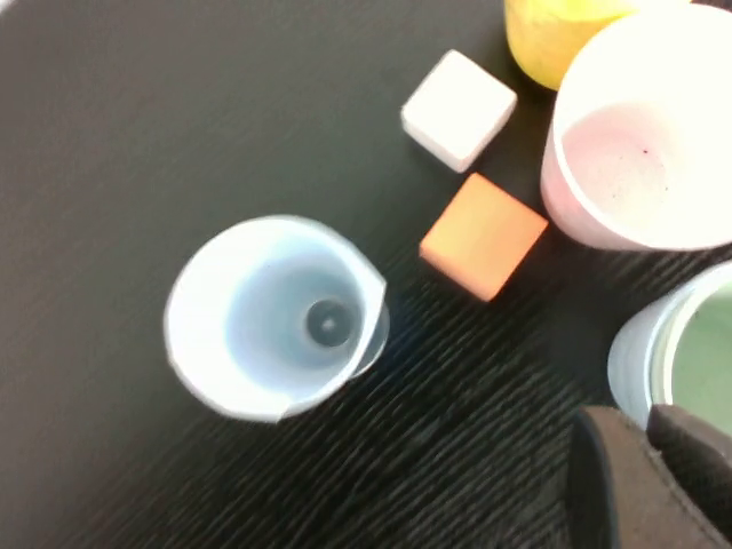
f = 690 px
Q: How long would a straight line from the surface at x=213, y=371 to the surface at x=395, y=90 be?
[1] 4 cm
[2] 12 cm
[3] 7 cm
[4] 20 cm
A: [4] 20 cm
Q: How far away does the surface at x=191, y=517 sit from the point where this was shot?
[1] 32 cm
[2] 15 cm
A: [1] 32 cm
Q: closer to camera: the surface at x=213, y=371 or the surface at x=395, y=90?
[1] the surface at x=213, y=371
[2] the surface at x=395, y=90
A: [1] the surface at x=213, y=371
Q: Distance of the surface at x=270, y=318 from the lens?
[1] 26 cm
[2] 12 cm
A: [1] 26 cm
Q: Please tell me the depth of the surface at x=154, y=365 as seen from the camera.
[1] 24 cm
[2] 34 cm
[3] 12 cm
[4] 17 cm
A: [2] 34 cm
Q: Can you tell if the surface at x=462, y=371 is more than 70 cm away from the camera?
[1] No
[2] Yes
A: [1] No
